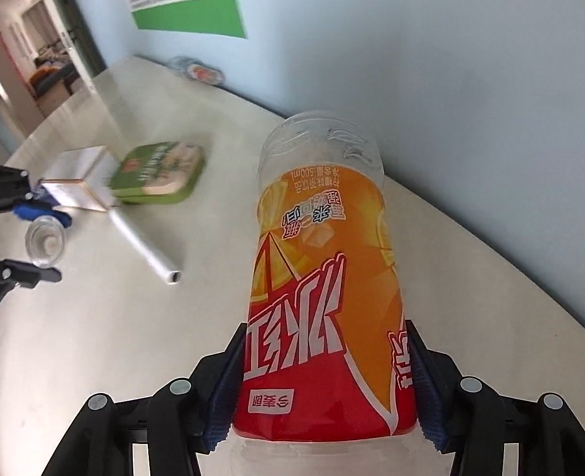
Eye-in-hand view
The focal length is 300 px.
What is the true 3D distance from point (545, 367) to point (472, 394)? Use cm.
about 12 centimetres
I'm trying to figure out how much farther back point (293, 175) is than point (472, 394). Any idea? Use cm.
about 5 centimetres
Depth to point (117, 185), please. Use cm.
about 23 centimetres
What's the depth of point (260, 409) in this frame? Use cm.
about 7 centimetres
